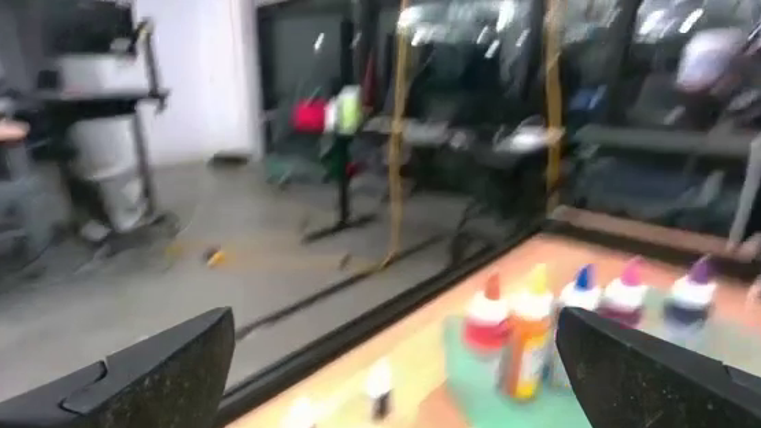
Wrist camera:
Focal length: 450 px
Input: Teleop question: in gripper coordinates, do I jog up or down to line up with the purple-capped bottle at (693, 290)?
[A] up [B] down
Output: [B] down
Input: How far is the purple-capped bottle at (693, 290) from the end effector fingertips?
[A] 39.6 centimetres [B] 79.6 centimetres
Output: [A] 39.6 centimetres
